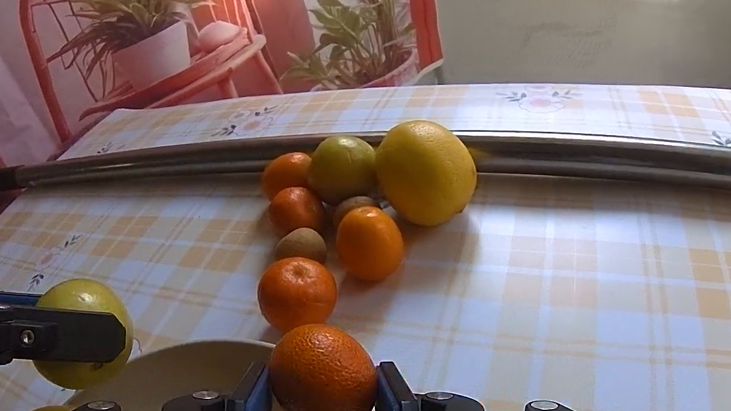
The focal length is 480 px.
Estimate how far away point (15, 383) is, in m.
0.28
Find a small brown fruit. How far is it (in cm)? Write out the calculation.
Pixel: (304, 243)
Edge pixels: (278, 242), (326, 246)
Apparent span = sqrt((326 - 278)^2 + (246 - 242)^2) = 48 px
Real span ≈ 2.6 cm
Distance from the camera = focal length * real span / apparent span = 480 * 2.6 / 48 = 26.0 cm
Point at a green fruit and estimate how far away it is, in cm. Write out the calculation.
Pixel: (339, 173)
Edge pixels: (338, 135), (343, 200)
Apparent span = sqrt((343 - 338)^2 + (200 - 135)^2) = 65 px
Real span ≈ 4.0 cm
Distance from the camera = focal length * real span / apparent span = 480 * 4.0 / 65 = 29.5 cm
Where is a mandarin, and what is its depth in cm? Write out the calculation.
Pixel: (321, 374)
Edge pixels: (284, 409), (362, 347)
Apparent span = sqrt((362 - 284)^2 + (409 - 347)^2) = 100 px
Real span ≈ 2.7 cm
Distance from the camera = focal length * real span / apparent span = 480 * 2.7 / 100 = 13.0 cm
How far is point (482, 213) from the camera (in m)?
0.27
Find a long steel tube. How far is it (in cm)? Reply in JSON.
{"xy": [511, 153], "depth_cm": 27.6}
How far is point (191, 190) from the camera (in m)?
0.39
